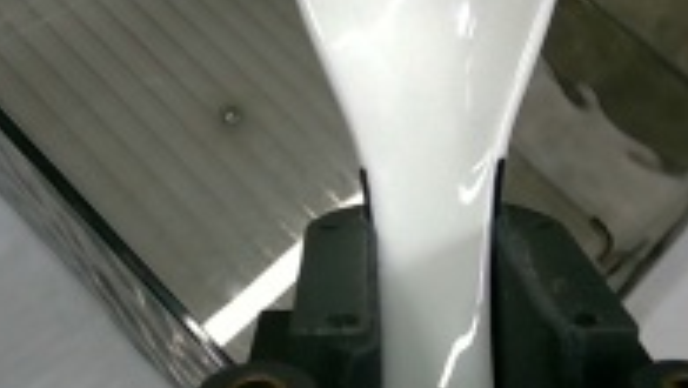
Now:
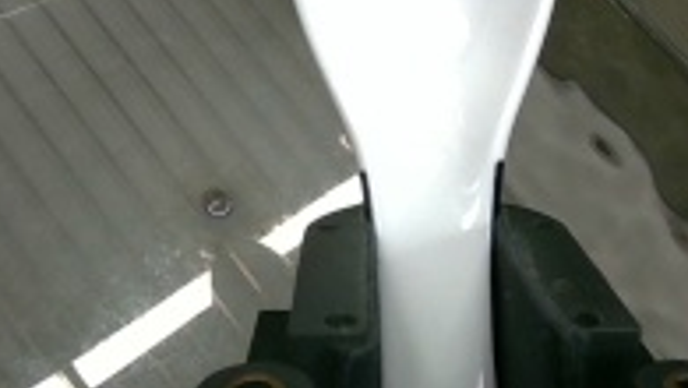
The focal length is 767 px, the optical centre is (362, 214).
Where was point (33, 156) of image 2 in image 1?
[93, 94]
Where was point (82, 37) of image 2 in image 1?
[118, 10]
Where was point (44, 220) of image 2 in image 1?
[106, 136]
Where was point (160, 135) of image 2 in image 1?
[184, 73]
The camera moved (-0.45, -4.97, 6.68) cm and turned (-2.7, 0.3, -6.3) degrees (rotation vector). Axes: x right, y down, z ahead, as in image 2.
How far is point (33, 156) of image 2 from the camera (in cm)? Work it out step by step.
Match in image 1: (93, 94)
Lens distortion: small
Corrected for the turn = (93, 94) rotated by (2.7, -0.3, 6.3) degrees = (103, 27)
Parallax in y = 27 − 156 = -129 px
Pixels from centre = 27 − 214 = -187 px
Depth = (focal length × move down − pixels from centre × move ahead) ÷ parallax = (767 × (-4.97) − (-187) × 6.68) ÷ (-129) = (-3811.99 − (-1249.16)) ÷ (-129) = -2562.83 ÷ (-129) = 19.9 cm
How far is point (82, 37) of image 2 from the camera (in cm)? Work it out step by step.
Match in image 1: (118, 10)
Lens distortion: small
Corrected for the turn = (118, 10) rotated by (2.7, -0.3, 6.3) degrees = (136, -56)
Parallax in y = -56 − 37 = -93 px
Pixels from centre = -56 − 214 = -270 px
Depth = (focal length × move down − pixels from centre × move ahead) ÷ parallax = (767 × (-4.97) − (-270) × 6.68) ÷ (-93) = (-3811.99 − (-1803.6)) ÷ (-93) = -2008.39 ÷ (-93) = 21.6 cm
